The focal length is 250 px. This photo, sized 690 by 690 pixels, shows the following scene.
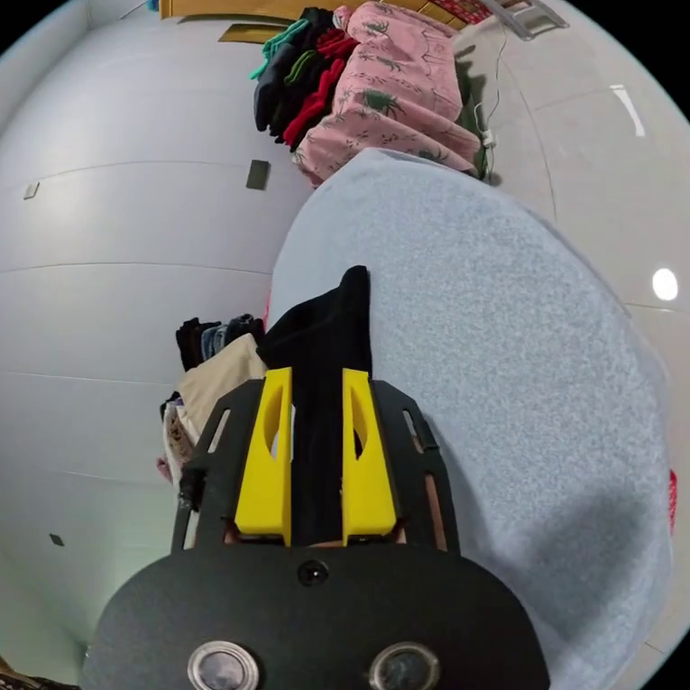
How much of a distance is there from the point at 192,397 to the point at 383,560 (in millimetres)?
884

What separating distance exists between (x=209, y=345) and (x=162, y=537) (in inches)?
59.70

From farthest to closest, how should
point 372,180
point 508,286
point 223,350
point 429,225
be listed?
point 223,350 > point 372,180 > point 429,225 > point 508,286

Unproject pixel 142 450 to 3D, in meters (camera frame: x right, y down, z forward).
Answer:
(-1.138, 0.558, 1.020)

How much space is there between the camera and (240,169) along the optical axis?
112.5cm

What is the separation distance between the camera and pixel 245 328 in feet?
2.783

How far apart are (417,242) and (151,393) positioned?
54.52 inches

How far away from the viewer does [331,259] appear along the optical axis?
1.195ft

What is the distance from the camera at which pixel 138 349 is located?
38.93 inches

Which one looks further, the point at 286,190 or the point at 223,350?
the point at 286,190

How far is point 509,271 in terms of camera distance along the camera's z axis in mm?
125

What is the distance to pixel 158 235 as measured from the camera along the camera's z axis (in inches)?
38.79

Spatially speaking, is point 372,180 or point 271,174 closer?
point 372,180

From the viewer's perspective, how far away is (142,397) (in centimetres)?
101.0

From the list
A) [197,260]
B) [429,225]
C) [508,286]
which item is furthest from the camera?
[197,260]

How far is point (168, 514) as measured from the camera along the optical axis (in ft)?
3.607

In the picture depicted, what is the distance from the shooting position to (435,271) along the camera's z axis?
17.8 cm

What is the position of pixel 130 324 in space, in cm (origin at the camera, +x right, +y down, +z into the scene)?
(-105.4, -14.6, 96.1)

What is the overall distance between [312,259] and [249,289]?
34.68 inches

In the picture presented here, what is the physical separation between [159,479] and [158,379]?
0.647 metres

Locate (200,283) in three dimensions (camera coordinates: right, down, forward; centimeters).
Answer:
(-70.2, -32.6, 110.4)

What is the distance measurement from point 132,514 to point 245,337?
5.044ft

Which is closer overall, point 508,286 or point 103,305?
point 508,286
